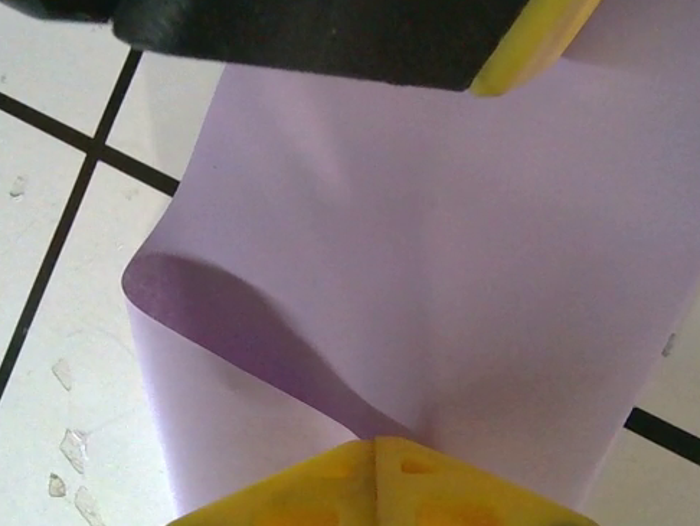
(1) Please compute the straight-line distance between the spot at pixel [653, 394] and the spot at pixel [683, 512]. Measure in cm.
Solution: I'd say 1.9 cm.
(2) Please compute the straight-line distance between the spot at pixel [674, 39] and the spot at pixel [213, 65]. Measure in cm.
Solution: I'd say 8.9 cm.
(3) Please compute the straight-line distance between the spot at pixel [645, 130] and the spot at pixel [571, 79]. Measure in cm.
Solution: I'd say 1.5 cm.
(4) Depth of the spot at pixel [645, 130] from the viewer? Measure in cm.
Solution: Depth: 9.4 cm.
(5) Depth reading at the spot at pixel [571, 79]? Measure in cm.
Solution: 9.8 cm or so.
